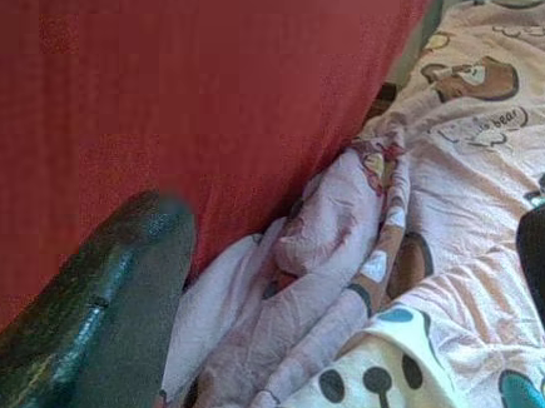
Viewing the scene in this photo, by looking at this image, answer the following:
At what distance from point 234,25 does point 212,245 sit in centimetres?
24.4

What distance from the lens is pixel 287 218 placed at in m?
0.592

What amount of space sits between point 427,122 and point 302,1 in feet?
1.659

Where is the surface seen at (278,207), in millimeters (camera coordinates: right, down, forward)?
(7, 3, 586)

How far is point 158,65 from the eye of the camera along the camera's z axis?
238 mm

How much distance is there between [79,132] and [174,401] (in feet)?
0.834

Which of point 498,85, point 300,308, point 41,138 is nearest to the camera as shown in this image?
point 41,138

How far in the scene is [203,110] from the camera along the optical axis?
11.85 inches

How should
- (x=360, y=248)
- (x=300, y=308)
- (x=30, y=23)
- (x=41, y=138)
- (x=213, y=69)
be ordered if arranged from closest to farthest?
(x=30, y=23), (x=41, y=138), (x=213, y=69), (x=300, y=308), (x=360, y=248)

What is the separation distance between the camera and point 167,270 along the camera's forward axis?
90mm

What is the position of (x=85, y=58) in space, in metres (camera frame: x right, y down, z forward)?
(-0.071, -0.056, 0.197)

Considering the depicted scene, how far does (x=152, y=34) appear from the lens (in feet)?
0.730

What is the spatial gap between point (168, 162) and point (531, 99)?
72.7cm

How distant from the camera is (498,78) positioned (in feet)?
2.846

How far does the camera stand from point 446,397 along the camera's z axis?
33.1 centimetres

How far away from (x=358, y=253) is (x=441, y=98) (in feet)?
1.522

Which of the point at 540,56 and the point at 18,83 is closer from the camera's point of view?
the point at 18,83

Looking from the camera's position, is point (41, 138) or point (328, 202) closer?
point (41, 138)

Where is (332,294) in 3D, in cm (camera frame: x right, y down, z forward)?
(5.2, 7.9, 43.8)

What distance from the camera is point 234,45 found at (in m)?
0.287

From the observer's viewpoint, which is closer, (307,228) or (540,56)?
(307,228)

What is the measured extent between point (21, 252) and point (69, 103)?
0.071 meters

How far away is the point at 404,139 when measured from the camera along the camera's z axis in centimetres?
75.3
